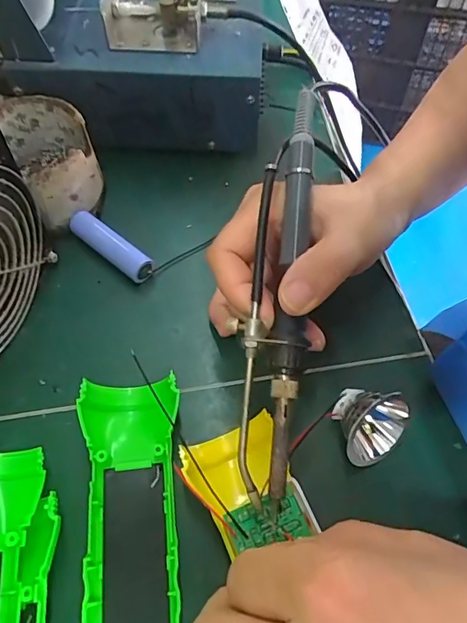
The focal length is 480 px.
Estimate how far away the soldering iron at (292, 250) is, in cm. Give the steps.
Edge pixels: (300, 91), (276, 512)
Real size across the line of sight ≈ 20.6 cm
Apparent size = sqrt((300 - 276)^2 + (512 - 91)^2) = 422 px
Depth = focal length * real size / apparent size = 480 * 20.6 / 422 = 23.4 cm
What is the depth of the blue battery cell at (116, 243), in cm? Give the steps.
Edge pixels: (73, 215), (149, 276)
Real size across the line of sight ≈ 6.5 cm
Apparent size = sqrt((149 - 73)^2 + (276 - 215)^2) = 97 px
Depth = focal length * real size / apparent size = 480 * 6.5 / 97 = 32.2 cm
